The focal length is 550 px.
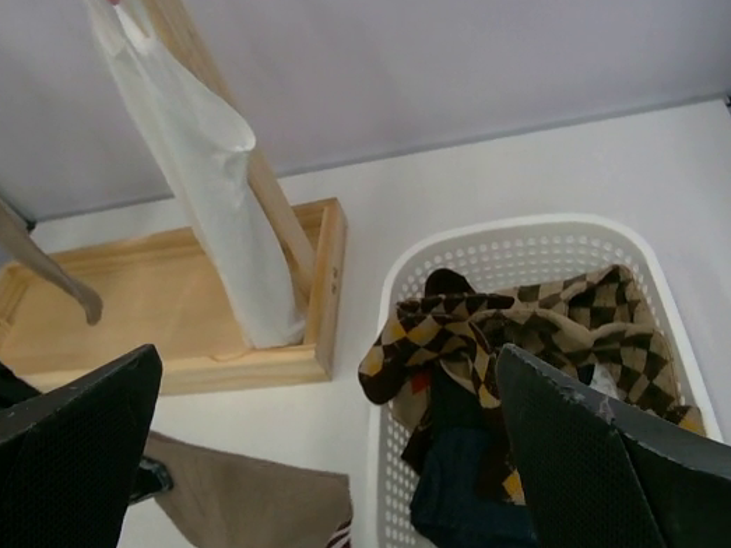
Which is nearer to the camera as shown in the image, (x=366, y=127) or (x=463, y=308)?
(x=463, y=308)

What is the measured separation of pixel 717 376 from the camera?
0.478 m

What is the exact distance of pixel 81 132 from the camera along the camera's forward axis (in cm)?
86.1

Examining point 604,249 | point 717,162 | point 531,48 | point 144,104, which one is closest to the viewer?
point 144,104

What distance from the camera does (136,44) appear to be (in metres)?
0.332

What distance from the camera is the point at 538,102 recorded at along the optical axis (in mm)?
750

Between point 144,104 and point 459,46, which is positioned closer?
point 144,104

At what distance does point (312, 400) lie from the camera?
0.577m

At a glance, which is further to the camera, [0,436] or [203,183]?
[203,183]

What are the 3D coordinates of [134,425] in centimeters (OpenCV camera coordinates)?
(-5.6, 3.7, 12.8)

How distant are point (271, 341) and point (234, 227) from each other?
0.556 feet

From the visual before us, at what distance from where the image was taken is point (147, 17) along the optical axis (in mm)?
381

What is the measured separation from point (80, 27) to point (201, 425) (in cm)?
56.0

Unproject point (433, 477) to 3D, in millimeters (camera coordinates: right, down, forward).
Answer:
(55, 165, 444)

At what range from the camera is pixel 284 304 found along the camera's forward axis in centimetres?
52.3

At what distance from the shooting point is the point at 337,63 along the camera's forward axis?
734mm

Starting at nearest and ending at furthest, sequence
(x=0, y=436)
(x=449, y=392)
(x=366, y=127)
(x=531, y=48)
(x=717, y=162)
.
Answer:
(x=0, y=436) < (x=449, y=392) < (x=717, y=162) < (x=531, y=48) < (x=366, y=127)

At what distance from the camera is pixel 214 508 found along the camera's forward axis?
8.71 inches

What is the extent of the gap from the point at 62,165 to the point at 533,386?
39.23 inches

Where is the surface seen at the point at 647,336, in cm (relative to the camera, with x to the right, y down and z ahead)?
(21.9, 4.9, 43.3)

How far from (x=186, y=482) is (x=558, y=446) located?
0.541 ft

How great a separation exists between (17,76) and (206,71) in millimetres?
548

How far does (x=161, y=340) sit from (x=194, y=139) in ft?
1.318
